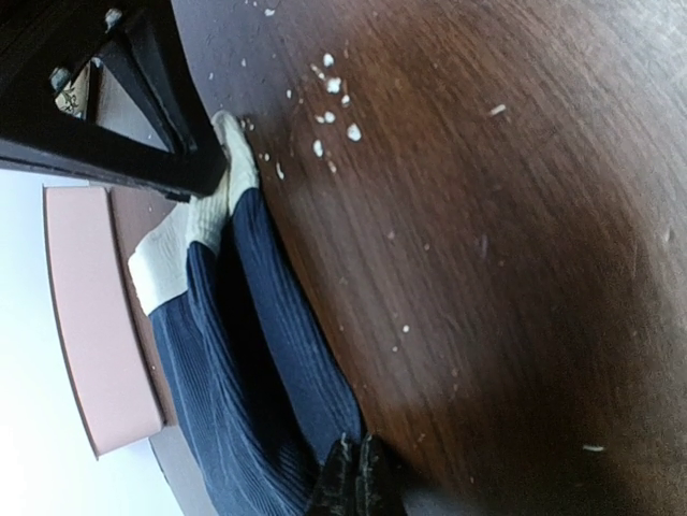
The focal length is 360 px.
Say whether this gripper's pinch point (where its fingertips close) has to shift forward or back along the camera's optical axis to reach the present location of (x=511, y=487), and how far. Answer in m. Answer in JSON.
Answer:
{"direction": "back", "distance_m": 0.028}

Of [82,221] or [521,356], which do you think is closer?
[521,356]

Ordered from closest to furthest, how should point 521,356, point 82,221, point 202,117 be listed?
point 521,356 < point 202,117 < point 82,221

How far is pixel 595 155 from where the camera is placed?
0.047 m

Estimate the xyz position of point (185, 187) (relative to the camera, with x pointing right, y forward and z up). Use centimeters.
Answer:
(-5.2, 10.1, 2.5)

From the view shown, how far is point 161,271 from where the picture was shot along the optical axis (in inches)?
6.29

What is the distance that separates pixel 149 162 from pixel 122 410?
0.296m

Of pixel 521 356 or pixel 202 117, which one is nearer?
pixel 521 356

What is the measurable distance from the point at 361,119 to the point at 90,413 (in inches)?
13.39

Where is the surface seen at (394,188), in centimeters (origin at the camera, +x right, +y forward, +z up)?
(0.9, 7.6, 1.7)

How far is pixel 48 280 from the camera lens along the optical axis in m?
0.267

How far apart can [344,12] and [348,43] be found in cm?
1.0

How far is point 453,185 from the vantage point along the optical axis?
0.066 metres

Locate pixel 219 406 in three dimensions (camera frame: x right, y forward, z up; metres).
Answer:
(-0.057, 0.140, -0.059)

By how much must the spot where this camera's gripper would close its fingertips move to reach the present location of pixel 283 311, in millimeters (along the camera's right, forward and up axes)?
(-22, 13, 41)

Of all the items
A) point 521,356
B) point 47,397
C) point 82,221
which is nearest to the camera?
point 521,356

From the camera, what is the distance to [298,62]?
9.1cm

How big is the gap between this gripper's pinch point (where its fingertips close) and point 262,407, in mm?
33

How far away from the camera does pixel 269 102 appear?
0.339 ft

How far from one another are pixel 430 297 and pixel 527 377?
0.026m

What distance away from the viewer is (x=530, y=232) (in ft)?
0.187

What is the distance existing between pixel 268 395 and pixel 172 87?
0.098m

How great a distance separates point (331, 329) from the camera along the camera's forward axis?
99 millimetres

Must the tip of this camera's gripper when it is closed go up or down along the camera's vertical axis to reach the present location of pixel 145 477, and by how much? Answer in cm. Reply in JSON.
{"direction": "down", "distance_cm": 28.7}

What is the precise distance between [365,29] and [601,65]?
0.054 m

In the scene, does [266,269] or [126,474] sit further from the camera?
[126,474]

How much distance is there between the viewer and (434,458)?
0.260 feet
